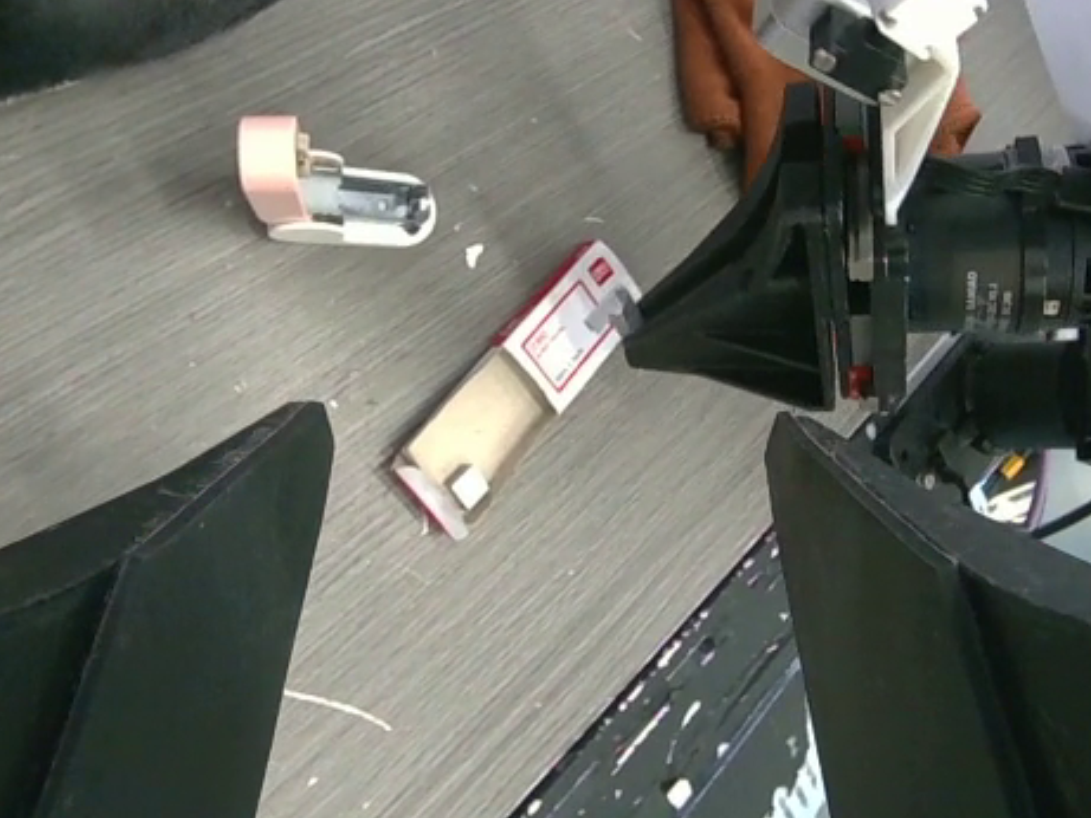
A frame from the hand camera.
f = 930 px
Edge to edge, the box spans 38 millimetres.
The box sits 377 millimetres from the camera.
